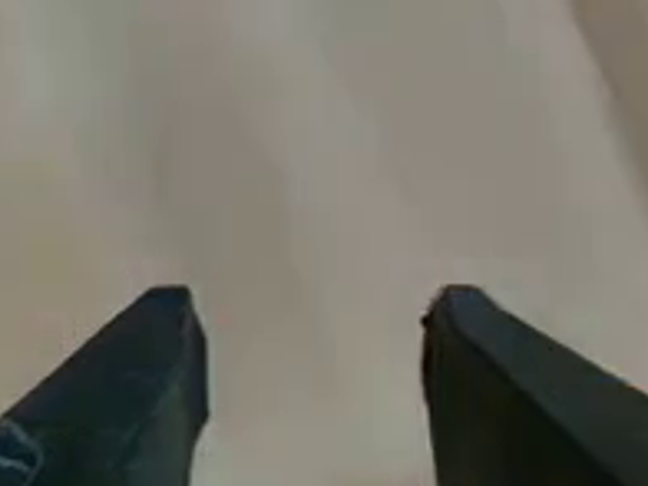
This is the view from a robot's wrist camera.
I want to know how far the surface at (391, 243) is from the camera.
6.9 inches
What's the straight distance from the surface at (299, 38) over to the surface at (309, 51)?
0.1 inches
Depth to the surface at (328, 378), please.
7.0 inches
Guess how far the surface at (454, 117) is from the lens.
6.8 inches
